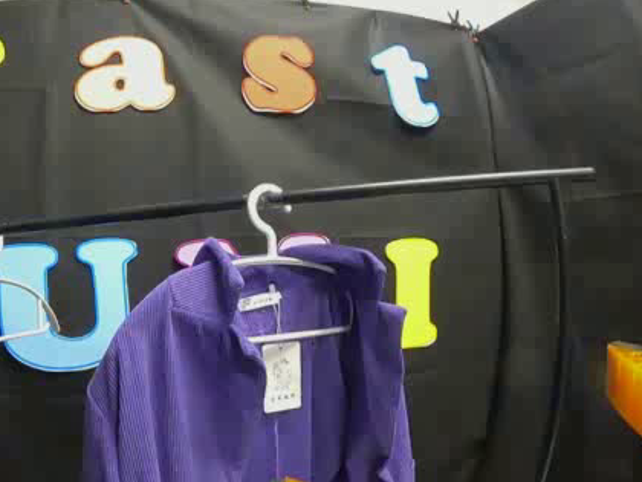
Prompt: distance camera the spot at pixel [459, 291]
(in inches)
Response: Its depth is about 49 inches.

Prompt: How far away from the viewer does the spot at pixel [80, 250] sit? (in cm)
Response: Around 91 centimetres.

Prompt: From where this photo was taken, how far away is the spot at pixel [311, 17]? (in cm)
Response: I'd estimate 125 centimetres.

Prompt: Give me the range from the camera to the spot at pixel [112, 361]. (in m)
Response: Somewhere near 0.43 metres.

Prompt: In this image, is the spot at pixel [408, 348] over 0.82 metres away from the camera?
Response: Yes.

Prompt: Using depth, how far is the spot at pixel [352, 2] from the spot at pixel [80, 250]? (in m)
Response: I get 1.13 metres.

